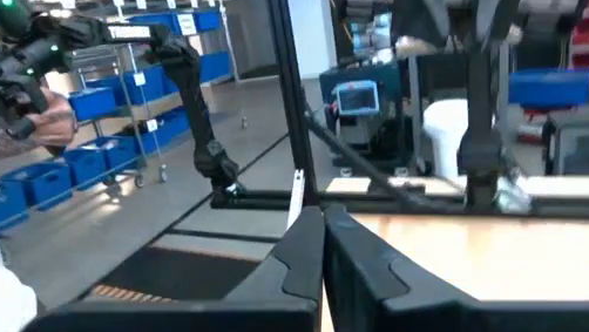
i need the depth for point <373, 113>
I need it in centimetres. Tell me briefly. Point <373, 113> is at a depth of 288 cm.
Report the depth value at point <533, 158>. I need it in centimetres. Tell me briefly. From the viewpoint of this photo, point <533, 158> is 289 cm away.
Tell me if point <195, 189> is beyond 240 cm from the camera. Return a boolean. true
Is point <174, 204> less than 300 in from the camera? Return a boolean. true
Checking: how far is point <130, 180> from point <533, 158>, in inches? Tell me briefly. Point <130, 180> and point <533, 158> sit about 151 in from each other.
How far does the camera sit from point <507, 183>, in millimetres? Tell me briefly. The camera sees point <507, 183> at a depth of 752 mm.
